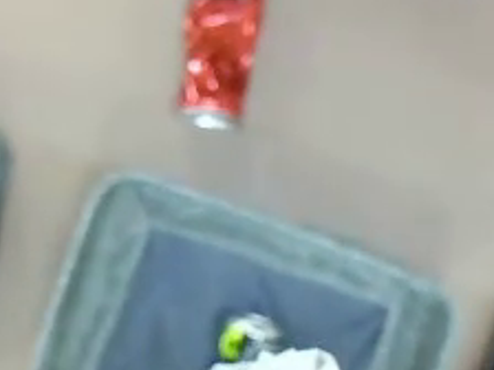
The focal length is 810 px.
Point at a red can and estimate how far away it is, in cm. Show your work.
Pixel: (226, 3)
Edge pixels: (183, 37), (254, 51)
Span in the image = √((254 − 183)² + (51 − 37)²) = 72 px
Physical span ≈ 5.7 cm
Distance = focal length × physical span ÷ span in the image = 810 × 5.7 ÷ 72 = 64.1 cm
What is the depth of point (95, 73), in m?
0.65
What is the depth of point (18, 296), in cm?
65.8
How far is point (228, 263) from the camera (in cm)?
65.4
